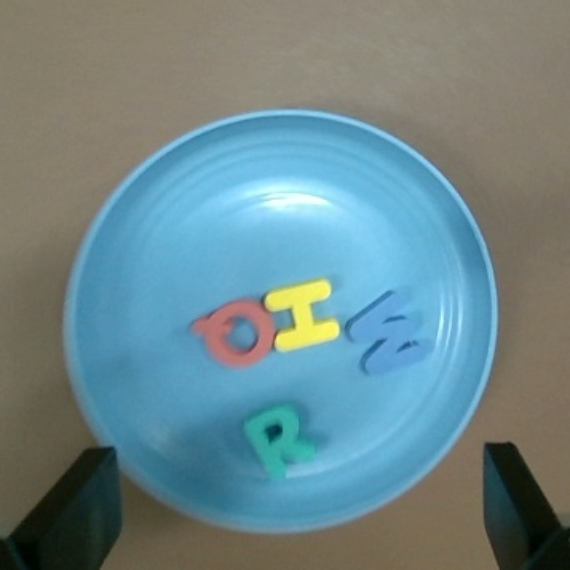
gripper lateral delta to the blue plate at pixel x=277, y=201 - Left: 2.0 centimetres.
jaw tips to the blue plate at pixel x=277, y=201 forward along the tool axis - 14.1 centimetres.
